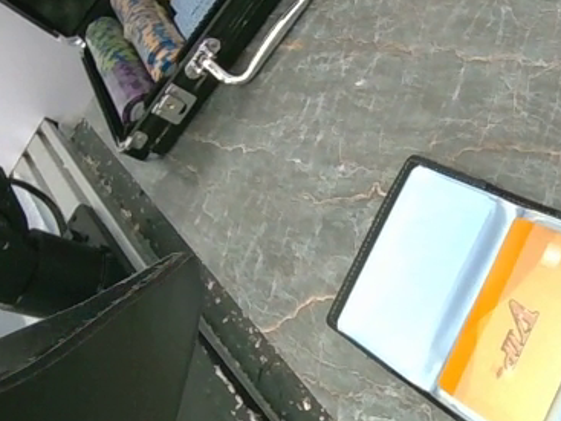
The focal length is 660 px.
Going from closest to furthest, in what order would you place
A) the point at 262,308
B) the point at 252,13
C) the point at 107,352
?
the point at 107,352
the point at 262,308
the point at 252,13

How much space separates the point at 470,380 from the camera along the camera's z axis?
0.281 metres

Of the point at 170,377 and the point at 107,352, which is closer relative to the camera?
the point at 107,352

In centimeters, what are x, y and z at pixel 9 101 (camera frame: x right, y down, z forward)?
(-29.0, -12.0, 78.0)

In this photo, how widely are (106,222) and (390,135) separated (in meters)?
0.307

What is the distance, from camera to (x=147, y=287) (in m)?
0.125

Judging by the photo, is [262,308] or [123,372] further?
[262,308]

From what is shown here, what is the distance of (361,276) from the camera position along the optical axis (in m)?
0.350

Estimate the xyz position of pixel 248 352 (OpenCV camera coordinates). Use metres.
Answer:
(-0.018, 0.087, 0.415)

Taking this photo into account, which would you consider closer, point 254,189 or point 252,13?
point 254,189

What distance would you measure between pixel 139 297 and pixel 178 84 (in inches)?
16.70

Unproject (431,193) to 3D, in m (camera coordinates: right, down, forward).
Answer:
(0.078, -0.009, 0.332)

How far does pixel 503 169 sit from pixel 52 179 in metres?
0.524

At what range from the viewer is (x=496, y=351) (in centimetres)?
27.6

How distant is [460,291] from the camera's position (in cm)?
29.9

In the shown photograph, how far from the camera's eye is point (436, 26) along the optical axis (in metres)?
0.385

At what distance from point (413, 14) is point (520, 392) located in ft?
0.802

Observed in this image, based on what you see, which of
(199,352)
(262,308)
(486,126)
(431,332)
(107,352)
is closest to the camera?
(107,352)

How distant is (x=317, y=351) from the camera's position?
0.367 m

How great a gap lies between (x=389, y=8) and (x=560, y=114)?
0.162m

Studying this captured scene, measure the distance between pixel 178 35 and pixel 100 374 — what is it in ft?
1.596

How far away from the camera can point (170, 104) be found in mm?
527

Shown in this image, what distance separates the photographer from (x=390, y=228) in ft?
1.131
